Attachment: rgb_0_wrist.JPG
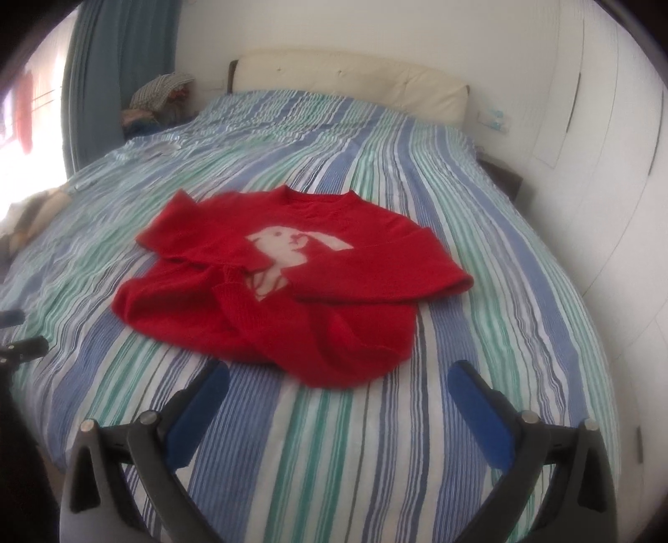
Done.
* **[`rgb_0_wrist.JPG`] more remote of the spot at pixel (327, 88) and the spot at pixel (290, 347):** the spot at pixel (327, 88)
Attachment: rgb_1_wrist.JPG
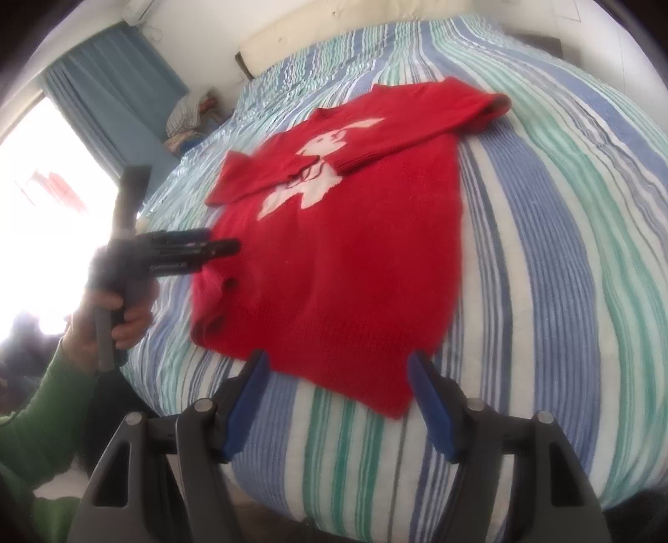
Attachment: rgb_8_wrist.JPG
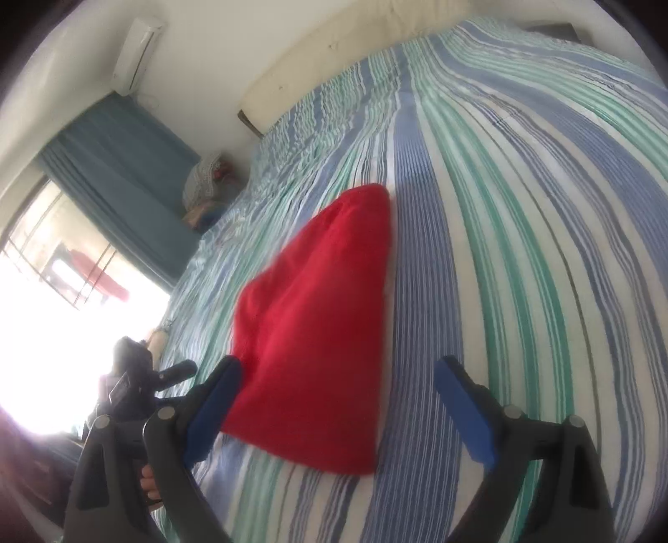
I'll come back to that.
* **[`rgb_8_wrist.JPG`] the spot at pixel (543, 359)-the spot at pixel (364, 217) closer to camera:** the spot at pixel (543, 359)
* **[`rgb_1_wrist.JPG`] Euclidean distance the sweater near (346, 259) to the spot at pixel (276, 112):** 80 cm
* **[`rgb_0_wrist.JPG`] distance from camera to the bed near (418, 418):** 21 cm
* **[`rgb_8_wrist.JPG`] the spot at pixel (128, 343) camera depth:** 21 cm
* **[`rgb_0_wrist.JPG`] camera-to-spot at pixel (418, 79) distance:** 114 cm
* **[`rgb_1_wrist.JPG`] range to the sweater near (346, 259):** 19 cm
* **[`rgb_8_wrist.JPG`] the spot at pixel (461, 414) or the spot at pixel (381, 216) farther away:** the spot at pixel (381, 216)
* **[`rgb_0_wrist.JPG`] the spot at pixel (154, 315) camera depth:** 24 cm
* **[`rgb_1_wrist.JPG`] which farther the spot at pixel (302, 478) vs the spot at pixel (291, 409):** the spot at pixel (291, 409)
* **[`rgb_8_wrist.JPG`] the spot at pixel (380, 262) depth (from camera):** 20 cm
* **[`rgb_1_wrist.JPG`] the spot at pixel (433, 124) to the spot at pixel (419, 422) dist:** 30 cm
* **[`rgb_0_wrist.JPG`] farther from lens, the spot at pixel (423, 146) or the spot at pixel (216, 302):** the spot at pixel (423, 146)
